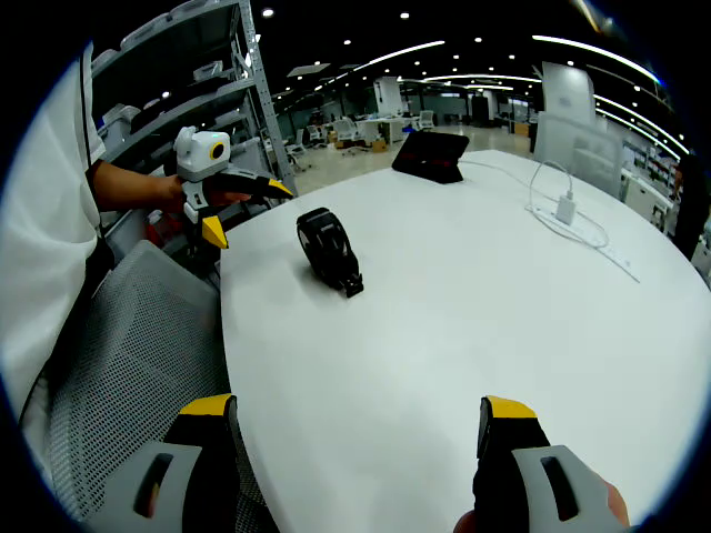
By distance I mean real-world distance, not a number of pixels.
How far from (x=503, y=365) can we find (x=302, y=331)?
0.204m

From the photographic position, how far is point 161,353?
177 mm

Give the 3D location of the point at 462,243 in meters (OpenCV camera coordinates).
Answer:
(0.147, -0.054, 0.309)

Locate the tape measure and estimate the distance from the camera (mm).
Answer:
[328,248], 262 mm

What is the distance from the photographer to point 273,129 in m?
0.833

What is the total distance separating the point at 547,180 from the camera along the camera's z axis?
0.465 metres

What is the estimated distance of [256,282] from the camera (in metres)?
0.323

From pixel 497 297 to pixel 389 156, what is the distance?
12.277 feet

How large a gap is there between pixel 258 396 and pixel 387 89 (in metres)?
6.151

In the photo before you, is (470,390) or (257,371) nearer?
(470,390)

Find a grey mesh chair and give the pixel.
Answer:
[134,368]

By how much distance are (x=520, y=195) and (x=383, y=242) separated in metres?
0.350

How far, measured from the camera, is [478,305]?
0.228 metres

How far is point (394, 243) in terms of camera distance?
332 mm

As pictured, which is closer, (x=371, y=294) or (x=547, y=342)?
(x=547, y=342)

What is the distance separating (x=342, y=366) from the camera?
206 millimetres

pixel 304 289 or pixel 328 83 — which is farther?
pixel 328 83

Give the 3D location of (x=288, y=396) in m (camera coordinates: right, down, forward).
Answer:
(-0.064, 0.105, 0.189)

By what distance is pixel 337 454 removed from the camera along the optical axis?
14.6cm
